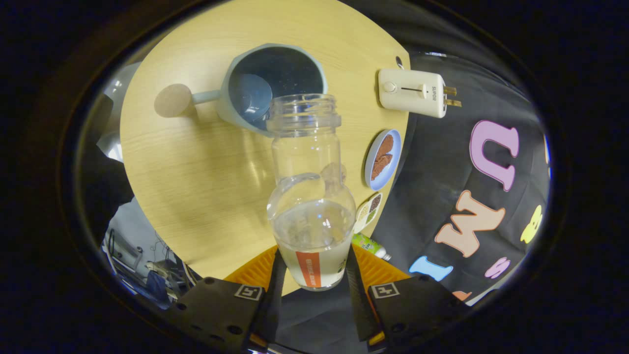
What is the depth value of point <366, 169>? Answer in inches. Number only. 16.1
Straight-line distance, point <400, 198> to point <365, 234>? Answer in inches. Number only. 11.4
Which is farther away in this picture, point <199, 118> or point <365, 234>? point <365, 234>
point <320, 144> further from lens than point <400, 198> no
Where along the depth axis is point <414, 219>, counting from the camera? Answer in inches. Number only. 28.6
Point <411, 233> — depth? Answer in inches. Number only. 29.0
